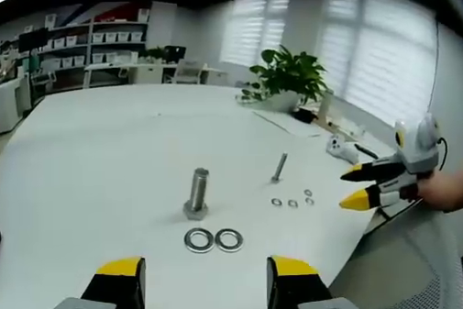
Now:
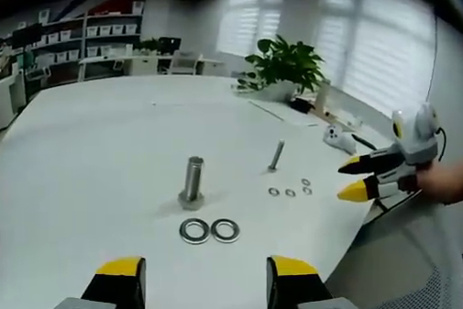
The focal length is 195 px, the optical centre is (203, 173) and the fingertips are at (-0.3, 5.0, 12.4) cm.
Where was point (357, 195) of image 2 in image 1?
[359, 204]
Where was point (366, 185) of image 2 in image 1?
[368, 194]
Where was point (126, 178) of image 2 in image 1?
[131, 187]
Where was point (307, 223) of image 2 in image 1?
[309, 232]
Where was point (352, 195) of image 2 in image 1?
[354, 204]
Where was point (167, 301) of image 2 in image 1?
[171, 307]
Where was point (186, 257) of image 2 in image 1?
[190, 265]
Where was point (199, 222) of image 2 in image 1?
[203, 232]
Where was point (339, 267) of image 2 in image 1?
[341, 275]
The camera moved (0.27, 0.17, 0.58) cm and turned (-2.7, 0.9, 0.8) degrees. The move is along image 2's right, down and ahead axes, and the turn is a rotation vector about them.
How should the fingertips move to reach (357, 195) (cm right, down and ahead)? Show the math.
In image 1: (359, 204)
Lens distortion: too large to triangulate
Estimated depth: about 20.9 cm
Right of the camera: about 21.6 cm
Down from the camera: about 3.1 cm
Offset = (right, down, depth) - fingertips = (21.6, 3.1, 20.9) - (-0.3, 5.0, 12.4) = (21.9, -1.9, 8.5) cm
Between the fingers? no
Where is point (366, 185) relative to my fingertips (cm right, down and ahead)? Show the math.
In image 1: (368, 194)
Lens distortion: too large to triangulate
Estimated depth: about 20.1 cm
Right of the camera: about 22.8 cm
Down from the camera: about 1.7 cm
Offset = (right, down, depth) - fingertips = (22.8, 1.7, 20.1) - (-0.3, 5.0, 12.4) = (23.1, -3.3, 7.7) cm
Between the fingers? no
